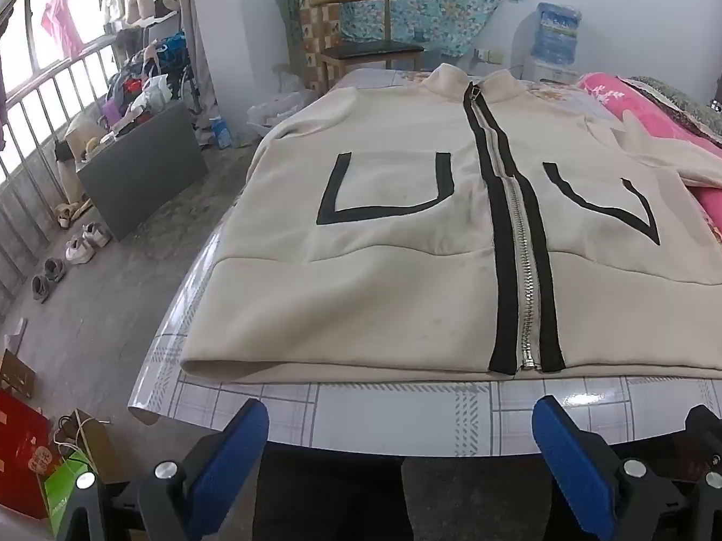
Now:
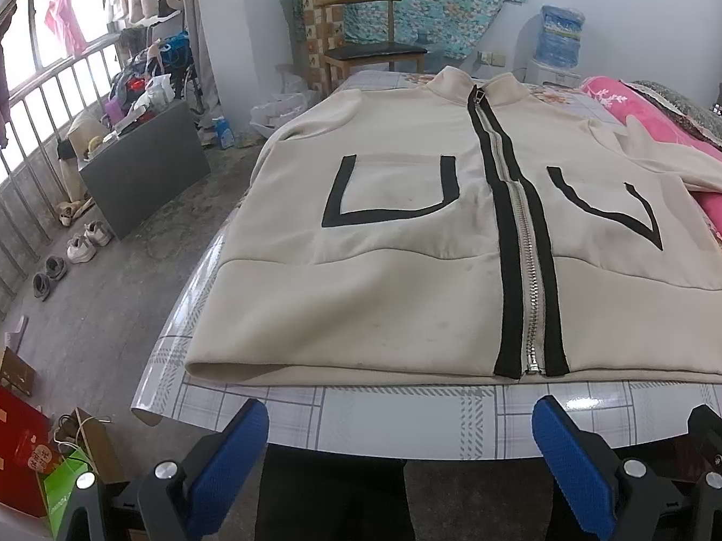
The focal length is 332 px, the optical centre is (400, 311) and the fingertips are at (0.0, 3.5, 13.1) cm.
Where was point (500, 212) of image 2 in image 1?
[494, 208]
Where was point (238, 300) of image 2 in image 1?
[233, 298]
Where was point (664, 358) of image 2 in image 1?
[661, 354]
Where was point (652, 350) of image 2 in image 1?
[650, 346]
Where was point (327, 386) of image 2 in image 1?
[322, 383]
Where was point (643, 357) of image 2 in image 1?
[641, 353]
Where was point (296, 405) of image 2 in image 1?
[290, 402]
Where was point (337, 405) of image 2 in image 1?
[332, 402]
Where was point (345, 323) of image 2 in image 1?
[339, 320]
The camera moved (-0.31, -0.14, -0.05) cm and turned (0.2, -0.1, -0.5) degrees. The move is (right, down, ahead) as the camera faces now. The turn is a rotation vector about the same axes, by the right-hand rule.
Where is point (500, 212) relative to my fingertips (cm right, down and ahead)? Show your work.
Match in image 1: (494, 208)
Lens distortion: small
Without the rotation = (494, 208) rotated by (-0.2, 0.1, 0.5) degrees = (495, 210)
Disparity in x = 495 - 500 = -5 px, too small to triangulate
Depth by eye ~ 22.0 cm
Right of the camera ~ 7.0 cm
Down from the camera ~ -7.0 cm
From the fingertips = (right, down, depth) - fingertips = (7.0, -7.0, 22.0) - (0.0, 3.5, 13.1) = (7.0, -10.5, 8.9) cm
Between the fingers? no
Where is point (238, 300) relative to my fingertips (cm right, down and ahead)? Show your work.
Match in image 1: (233, 298)
Lens distortion: too large to triangulate
Depth by eye ~ 18.9 cm
Right of the camera ~ -10.1 cm
Down from the camera ~ -0.7 cm
From the fingertips = (right, down, depth) - fingertips = (-10.1, -0.7, 18.9) - (0.0, 3.5, 13.1) = (-10.1, -4.2, 5.8) cm
Between the fingers? no
